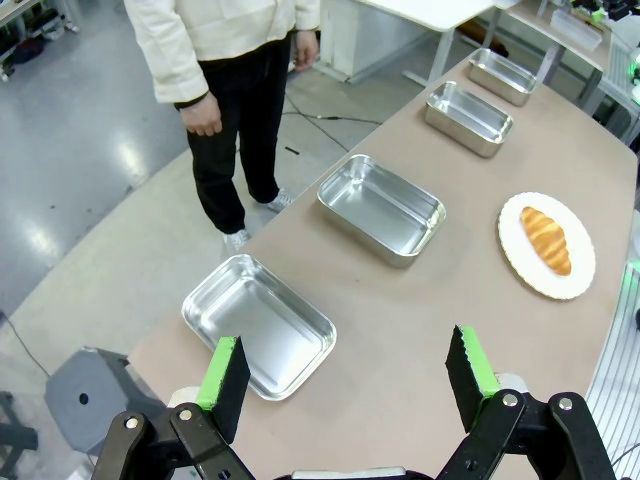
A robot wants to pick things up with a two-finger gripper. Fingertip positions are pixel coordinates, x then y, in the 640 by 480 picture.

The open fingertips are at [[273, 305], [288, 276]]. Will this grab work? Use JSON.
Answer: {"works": true}

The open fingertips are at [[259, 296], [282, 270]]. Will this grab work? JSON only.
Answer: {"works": true}

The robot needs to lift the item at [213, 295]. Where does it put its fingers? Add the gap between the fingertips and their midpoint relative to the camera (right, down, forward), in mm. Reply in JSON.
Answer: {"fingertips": [[267, 302], [291, 278]], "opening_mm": 48, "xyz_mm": [-55, 61, 494]}

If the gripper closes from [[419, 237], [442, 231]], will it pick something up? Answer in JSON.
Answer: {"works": false, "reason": "slips"}

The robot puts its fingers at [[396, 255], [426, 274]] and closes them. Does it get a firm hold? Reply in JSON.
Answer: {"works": false, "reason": "slips"}

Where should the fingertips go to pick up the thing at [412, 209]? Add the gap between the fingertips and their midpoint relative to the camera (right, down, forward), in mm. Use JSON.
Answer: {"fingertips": [[419, 226], [442, 241]], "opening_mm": 43, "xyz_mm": [176, -18, 556]}

